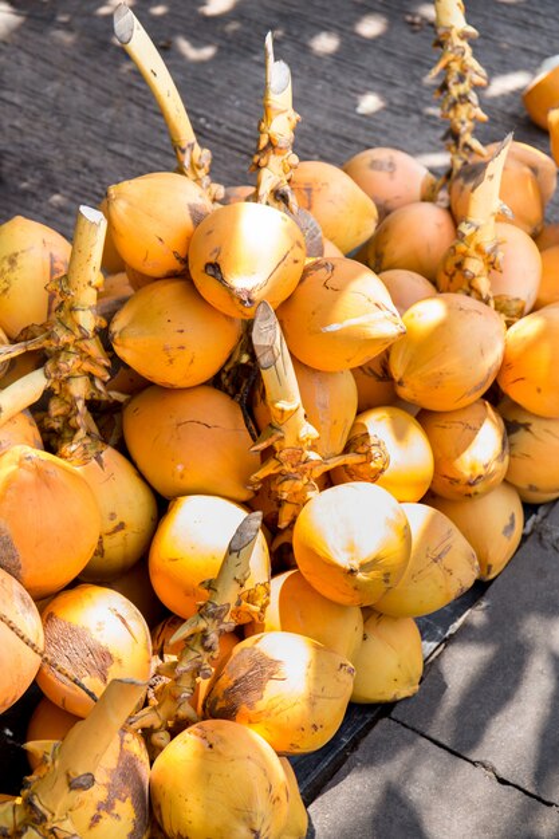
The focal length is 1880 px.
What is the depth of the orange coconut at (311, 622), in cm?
213.7
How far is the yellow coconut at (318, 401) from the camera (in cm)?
221.6
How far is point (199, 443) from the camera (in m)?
2.182
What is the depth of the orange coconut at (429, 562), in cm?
222.7
